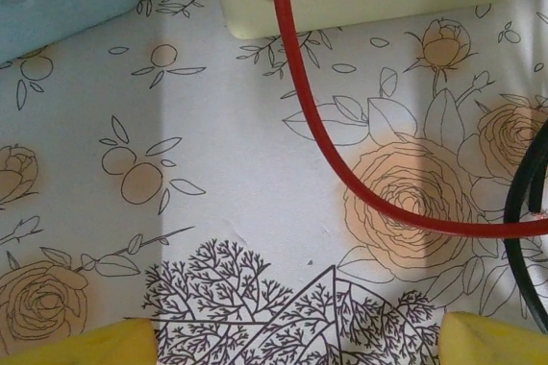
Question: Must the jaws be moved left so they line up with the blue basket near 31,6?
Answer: yes

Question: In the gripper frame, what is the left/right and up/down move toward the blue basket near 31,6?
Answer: Move the gripper 7.1 cm left and 7.5 cm up.

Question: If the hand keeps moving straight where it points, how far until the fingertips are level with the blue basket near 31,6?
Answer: 4.2 cm in the pointing direction.

